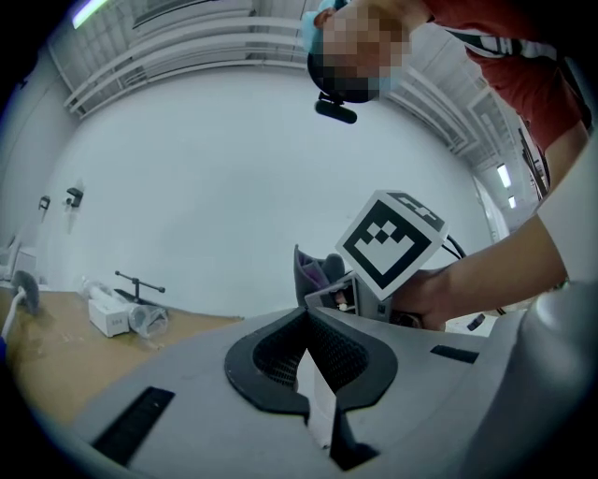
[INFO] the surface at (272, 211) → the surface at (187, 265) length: 36.2 cm
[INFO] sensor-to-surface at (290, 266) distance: 48.0 cm
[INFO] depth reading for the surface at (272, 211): 51.9 cm
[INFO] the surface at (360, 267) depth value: 10.6 cm
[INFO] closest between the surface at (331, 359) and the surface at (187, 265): The surface at (331, 359)
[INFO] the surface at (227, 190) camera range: 50.4 cm
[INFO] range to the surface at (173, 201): 44.5 cm
